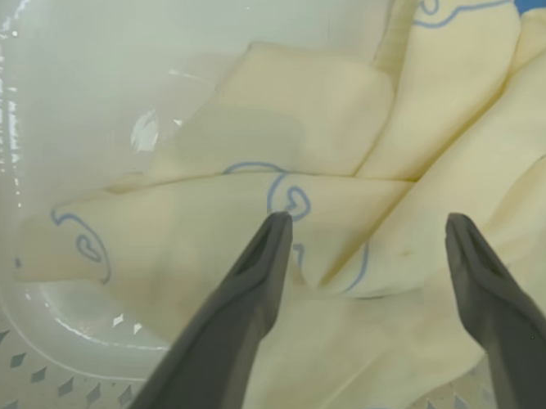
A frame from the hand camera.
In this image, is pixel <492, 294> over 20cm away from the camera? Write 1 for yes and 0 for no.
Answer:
0
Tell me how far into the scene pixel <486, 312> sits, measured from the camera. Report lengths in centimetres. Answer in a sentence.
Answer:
The range from the camera to pixel <486, 312> is 7.3cm.
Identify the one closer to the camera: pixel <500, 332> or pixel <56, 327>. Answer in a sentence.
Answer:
Of pixel <500, 332> and pixel <56, 327>, the camera is closer to pixel <500, 332>.
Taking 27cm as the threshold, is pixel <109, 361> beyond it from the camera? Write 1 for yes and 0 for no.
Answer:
0
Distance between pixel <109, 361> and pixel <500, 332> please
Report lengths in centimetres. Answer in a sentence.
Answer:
Pixel <500, 332> lies at a distance from pixel <109, 361> of about 17.5cm.
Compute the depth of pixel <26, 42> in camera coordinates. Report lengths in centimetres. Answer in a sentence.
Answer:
From the look of it, pixel <26, 42> is 17.6cm from the camera.
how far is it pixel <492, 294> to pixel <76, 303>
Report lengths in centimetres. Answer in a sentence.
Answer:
Pixel <76, 303> lies at a distance from pixel <492, 294> of about 17.4cm.
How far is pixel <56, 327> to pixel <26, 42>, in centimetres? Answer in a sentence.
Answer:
The direct distance between pixel <56, 327> and pixel <26, 42> works out to 11.9cm.
